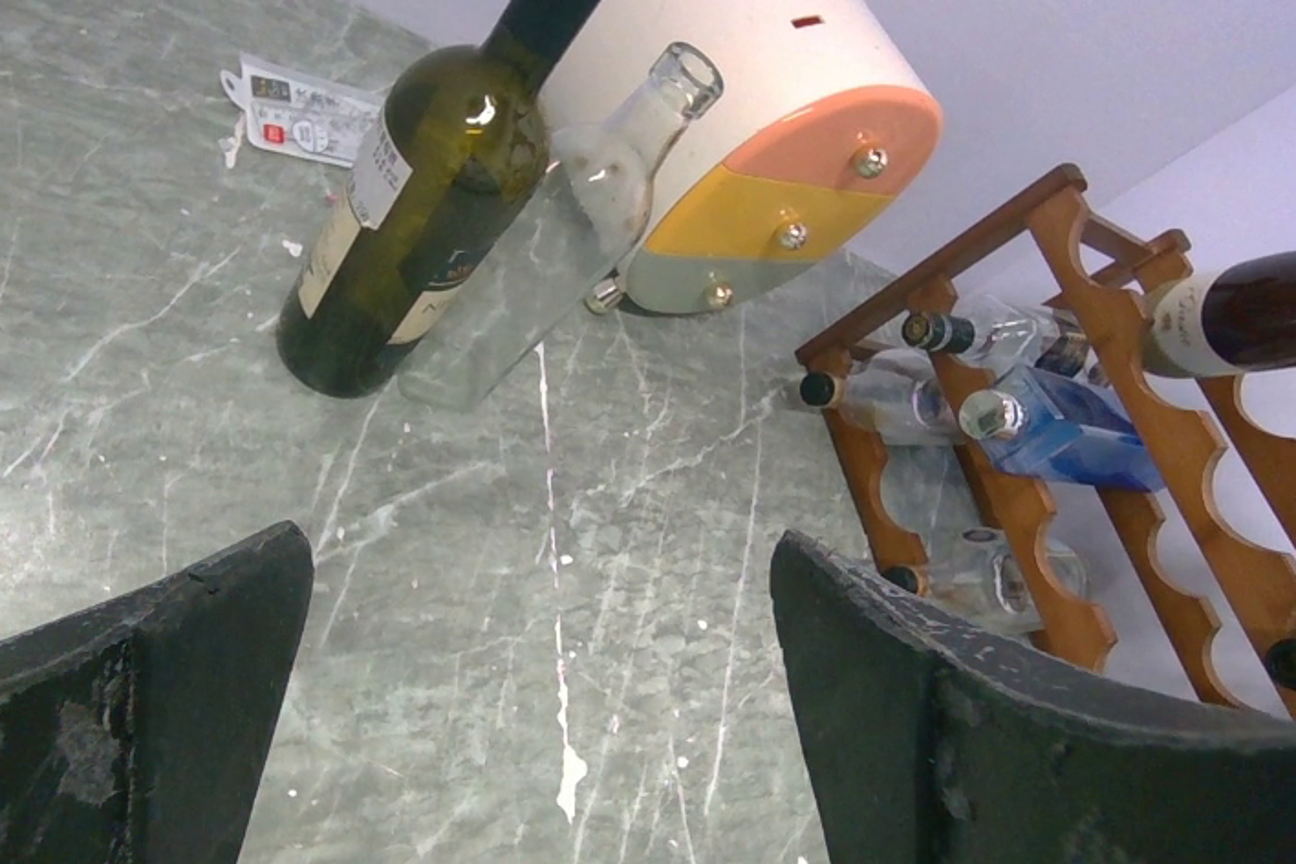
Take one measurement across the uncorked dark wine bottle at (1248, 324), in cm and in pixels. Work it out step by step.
Real span ~ 6.8 cm
Endpoints: (1241, 265), (1254, 370)
Span in the image = sqrt((1254 - 1241)**2 + (370 - 265)**2) = 106 px
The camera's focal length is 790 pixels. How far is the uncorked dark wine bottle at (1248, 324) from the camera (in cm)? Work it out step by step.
Depth = focal length * real span / span in the image = 790 * 6.8 / 106 = 50.7 cm
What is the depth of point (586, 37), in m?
0.546
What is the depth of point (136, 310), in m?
0.420
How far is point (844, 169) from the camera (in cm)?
53.1
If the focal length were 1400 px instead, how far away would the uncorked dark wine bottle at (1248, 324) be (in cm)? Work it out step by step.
Depth = focal length * real span / span in the image = 1400 * 6.8 / 106 = 89.8 cm
